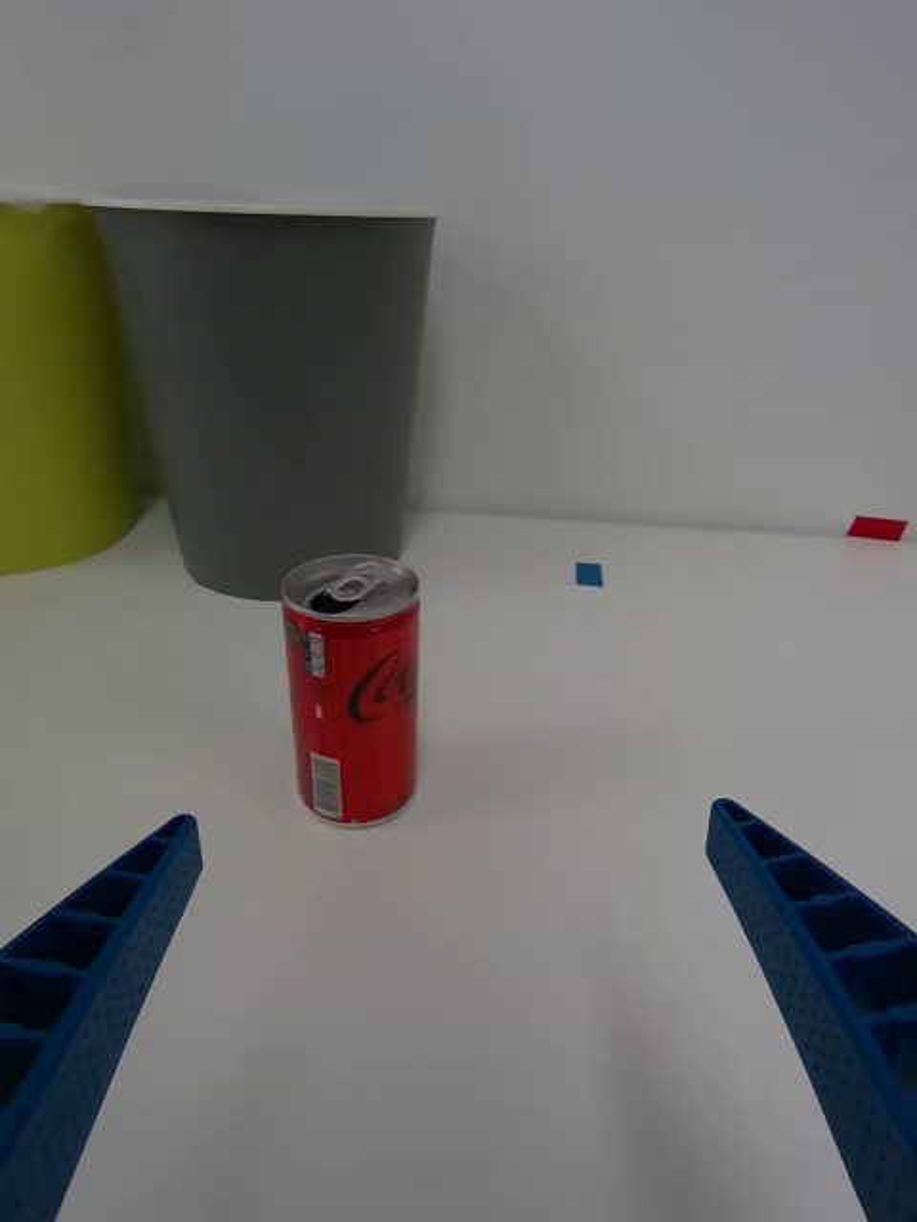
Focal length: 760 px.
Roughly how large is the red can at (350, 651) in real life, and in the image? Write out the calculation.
Real span ≈ 11.2 cm
Opposite edges: (350, 554), (350, 823)
Span in pixels = 823 - 554 = 269 px
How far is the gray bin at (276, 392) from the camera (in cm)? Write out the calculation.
Real span ≈ 22.5 cm
Opposite edges: (251, 596), (265, 214)
Span in pixels = √((265 - 251)² + (596 - 214)²) = 382 px
Distance from the camera = focal length × real span / span in pixels = 760 × 22.5 / 382 = 44.8 cm
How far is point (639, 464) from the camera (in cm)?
61.8
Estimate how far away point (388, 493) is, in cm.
50.3
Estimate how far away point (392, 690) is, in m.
0.29
